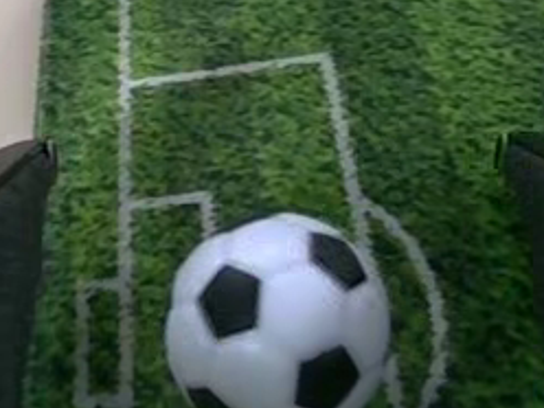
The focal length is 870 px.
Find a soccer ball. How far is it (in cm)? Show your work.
Pixel: (275, 330)
Edge pixels: (190, 252), (365, 405)
Apparent size = √((365 − 190)² + (405 − 252)²) = 232 px
True size ≈ 2.4 cm
Distance from the camera = focal length × true size / apparent size = 870 × 2.4 / 232 = 9.0 cm
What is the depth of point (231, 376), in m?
0.087
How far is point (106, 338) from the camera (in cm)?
10.4
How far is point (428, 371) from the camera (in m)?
0.095
